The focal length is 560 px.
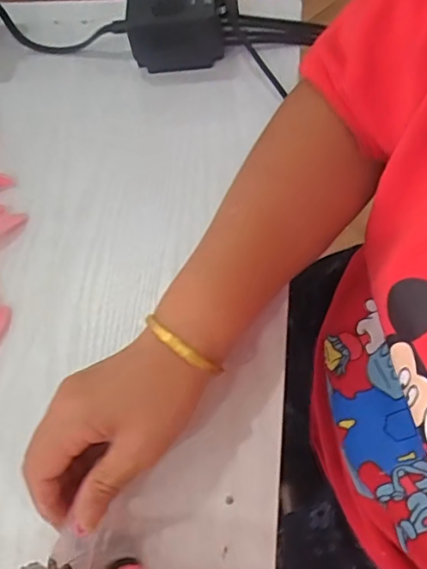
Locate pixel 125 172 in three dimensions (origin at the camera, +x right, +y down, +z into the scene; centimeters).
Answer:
(-7.1, -9.0, 45.1)

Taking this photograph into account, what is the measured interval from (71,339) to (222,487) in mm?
146

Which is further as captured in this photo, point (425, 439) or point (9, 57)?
point (9, 57)

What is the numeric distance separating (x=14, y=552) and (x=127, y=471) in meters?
0.10

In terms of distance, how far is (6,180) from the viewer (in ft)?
1.48

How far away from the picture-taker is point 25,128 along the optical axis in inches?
18.94

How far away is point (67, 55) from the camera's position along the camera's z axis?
1.707 ft

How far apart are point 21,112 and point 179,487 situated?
346 mm

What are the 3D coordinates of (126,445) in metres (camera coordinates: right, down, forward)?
(-0.045, 0.084, 0.290)

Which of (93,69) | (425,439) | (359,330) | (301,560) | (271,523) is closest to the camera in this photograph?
(425,439)

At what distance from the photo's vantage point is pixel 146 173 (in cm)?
44.9

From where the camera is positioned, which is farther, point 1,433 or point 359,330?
point 359,330

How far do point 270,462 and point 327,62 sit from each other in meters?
0.24

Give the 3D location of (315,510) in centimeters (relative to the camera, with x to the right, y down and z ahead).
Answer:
(9.1, 20.2, 48.8)

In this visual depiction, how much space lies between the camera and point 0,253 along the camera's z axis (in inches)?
16.77

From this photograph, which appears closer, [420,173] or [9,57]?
[420,173]

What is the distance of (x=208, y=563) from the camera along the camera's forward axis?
1.017ft

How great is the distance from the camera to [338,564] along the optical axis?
1.443 ft

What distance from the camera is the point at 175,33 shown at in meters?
0.47

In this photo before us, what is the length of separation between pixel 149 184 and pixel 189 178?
0.03 meters

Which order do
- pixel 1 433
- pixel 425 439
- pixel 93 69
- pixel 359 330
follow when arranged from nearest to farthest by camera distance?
pixel 425 439
pixel 1 433
pixel 359 330
pixel 93 69

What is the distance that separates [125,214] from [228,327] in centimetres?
15.6

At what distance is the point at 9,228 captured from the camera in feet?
1.42
